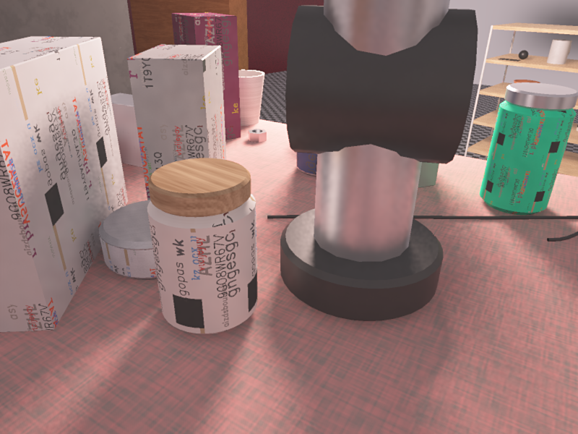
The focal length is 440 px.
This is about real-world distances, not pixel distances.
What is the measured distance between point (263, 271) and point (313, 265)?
0.221 ft

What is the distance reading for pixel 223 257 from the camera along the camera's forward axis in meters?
0.268

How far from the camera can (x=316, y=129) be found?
0.891 ft

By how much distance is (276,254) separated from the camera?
38.8 cm

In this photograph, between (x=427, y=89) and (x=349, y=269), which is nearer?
(x=427, y=89)

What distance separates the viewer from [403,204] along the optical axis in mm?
303

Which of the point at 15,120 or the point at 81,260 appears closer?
the point at 15,120

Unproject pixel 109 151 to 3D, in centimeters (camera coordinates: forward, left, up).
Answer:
(42.1, 17.0, 6.2)

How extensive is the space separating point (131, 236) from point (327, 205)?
15.3cm

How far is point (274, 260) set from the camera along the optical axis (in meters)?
0.380

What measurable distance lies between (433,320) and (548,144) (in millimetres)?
231

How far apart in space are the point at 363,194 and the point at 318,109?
66 millimetres

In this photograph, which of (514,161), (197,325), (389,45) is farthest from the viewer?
(514,161)

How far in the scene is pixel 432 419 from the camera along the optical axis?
241 millimetres

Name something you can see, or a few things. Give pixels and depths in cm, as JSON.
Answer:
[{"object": "jar", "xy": [204, 244], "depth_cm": 25.9}, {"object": "box", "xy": [178, 104], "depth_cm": 37.3}, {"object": "nut", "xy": [257, 135], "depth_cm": 66.5}]

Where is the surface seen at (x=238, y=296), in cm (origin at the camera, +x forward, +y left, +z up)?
(28.7, 3.3, -5.1)

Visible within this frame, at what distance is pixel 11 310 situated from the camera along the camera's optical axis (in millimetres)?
288

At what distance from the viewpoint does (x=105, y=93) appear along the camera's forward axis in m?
0.414
